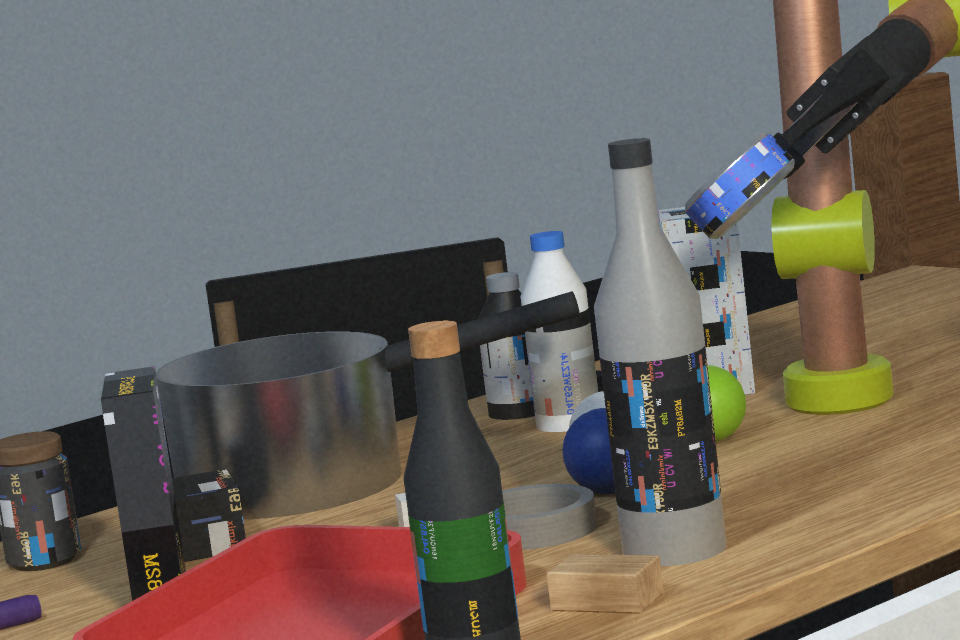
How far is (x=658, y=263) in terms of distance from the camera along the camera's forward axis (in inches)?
65.82

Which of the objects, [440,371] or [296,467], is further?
[296,467]

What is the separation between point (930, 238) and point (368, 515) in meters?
1.526

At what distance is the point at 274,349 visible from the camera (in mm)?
2136

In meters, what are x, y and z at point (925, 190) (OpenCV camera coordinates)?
(0.608, -0.177, 3.246)

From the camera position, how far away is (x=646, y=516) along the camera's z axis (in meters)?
1.696

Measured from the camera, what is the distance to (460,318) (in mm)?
3344

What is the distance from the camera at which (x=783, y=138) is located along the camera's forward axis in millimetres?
1730

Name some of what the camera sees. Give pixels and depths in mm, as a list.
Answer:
- bottle (656,380): 1672 mm

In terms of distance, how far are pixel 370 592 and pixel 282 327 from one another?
161.0 centimetres

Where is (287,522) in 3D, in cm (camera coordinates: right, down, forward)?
(-15.7, 16.5, 194.4)

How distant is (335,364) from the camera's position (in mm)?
2126

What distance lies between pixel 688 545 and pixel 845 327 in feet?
1.460

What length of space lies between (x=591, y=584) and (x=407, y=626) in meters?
0.143

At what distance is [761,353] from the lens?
235.5 centimetres

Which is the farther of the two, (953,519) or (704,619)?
(953,519)

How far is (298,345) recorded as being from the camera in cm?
213.4

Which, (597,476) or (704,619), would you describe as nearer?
(704,619)
